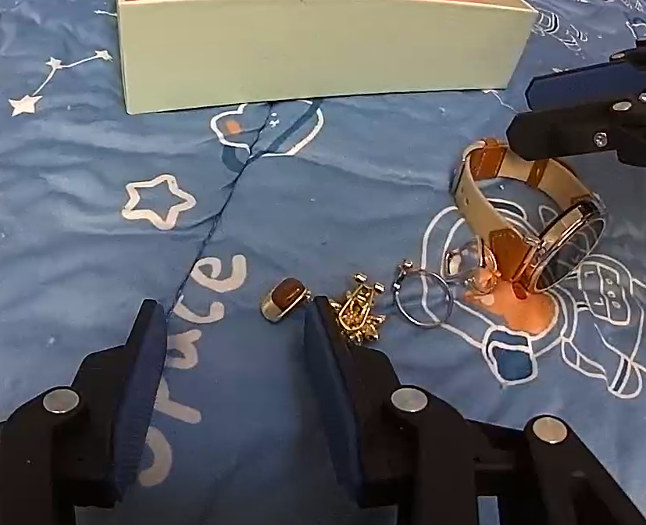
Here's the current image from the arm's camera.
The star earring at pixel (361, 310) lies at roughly 0.14m from the camera.
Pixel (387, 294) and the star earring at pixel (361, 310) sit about 0.01m from each other.
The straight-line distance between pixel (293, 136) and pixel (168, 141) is 0.05m.
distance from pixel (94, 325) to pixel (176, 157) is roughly 0.07m
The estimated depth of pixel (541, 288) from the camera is 0.15m.
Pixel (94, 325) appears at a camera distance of 0.11m.
